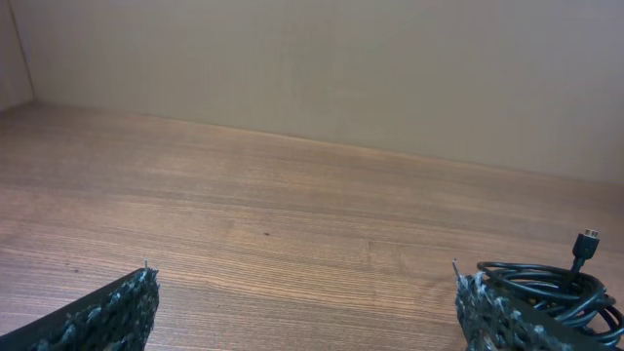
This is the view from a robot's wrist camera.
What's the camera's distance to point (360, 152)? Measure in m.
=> It's 0.607 m away.
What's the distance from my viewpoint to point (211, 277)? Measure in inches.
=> 12.1 in.
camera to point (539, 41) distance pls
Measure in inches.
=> About 20.7 in from the camera.
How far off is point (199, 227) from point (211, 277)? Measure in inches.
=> It comes to 3.0 in.
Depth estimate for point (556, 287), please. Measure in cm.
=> The depth is 28.6 cm.
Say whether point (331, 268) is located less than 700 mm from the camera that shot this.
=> yes
